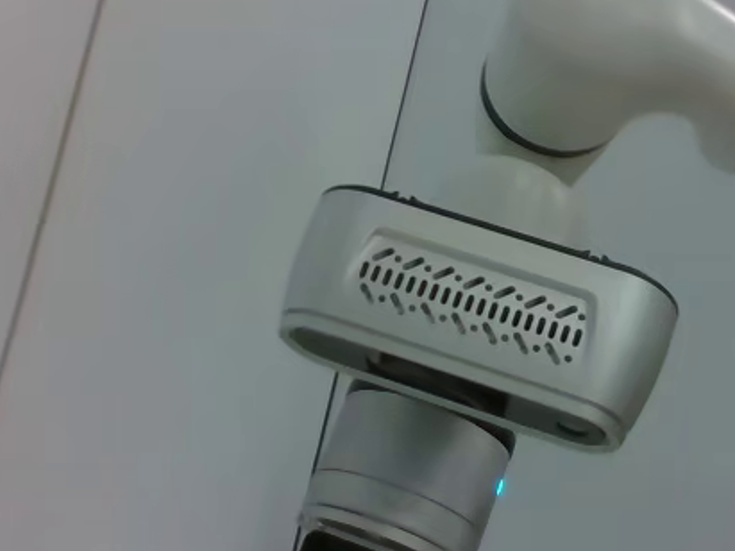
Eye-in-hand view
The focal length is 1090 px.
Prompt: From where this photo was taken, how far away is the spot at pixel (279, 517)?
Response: ~92.8 cm.

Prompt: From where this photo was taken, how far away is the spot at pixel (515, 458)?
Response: ~90.6 cm.

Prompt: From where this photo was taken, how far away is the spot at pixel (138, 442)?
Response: ~74.1 cm.

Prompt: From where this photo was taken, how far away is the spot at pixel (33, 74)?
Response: ~59.8 cm.

